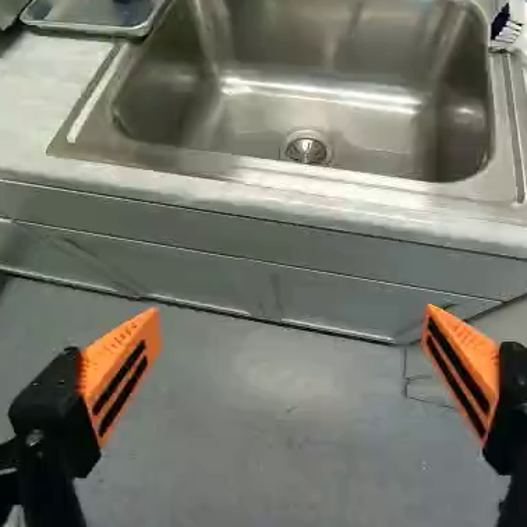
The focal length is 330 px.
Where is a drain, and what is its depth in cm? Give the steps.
Location: (306, 148)
Opposite edges: (285, 148), (329, 148)
Span in pixels = 329 - 285 = 44 px
Actual span ~ 9.5 cm
Distance from the camera = focal length * actual span / span in pixels = 330 * 9.5 / 44 = 71.2 cm
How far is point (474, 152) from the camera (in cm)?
47.1
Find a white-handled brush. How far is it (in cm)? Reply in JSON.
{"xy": [513, 24], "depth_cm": 45.7}
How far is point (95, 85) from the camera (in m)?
0.498
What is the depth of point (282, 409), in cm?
109.2
